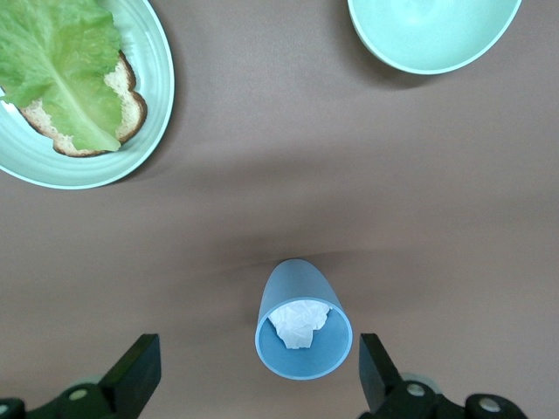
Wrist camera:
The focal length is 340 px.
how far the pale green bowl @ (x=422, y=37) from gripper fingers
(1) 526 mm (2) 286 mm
2

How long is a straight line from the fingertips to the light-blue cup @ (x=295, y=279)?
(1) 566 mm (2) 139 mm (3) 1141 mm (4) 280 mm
2

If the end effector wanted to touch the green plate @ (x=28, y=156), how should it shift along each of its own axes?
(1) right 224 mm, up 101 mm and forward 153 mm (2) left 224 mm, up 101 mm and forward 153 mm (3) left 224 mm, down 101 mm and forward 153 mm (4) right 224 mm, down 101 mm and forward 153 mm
2

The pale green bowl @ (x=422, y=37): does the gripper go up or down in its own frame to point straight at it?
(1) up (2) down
1

